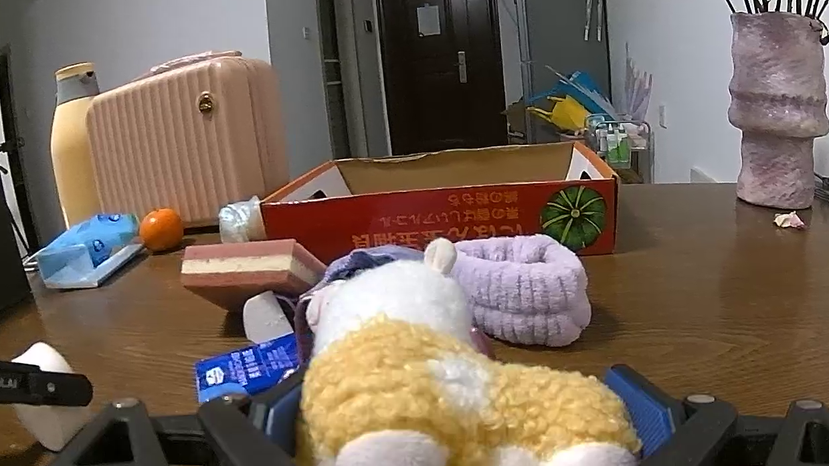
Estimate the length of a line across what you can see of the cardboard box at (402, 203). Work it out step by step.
True size ≈ 32.2 cm
Edge pixels: (261, 207), (616, 197)
Size in the image = √((616 - 261)² + (207 - 197)²) = 355 px
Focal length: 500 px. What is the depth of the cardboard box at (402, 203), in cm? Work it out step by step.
Distance from the camera = focal length × true size / size in the image = 500 × 32.2 / 355 = 45.4 cm
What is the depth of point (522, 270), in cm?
29.4
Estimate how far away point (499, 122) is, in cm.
480.7
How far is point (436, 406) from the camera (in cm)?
9.7
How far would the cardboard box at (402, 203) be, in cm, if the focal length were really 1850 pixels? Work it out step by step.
Distance from the camera = focal length × true size / size in the image = 1850 × 32.2 / 355 = 167.8 cm
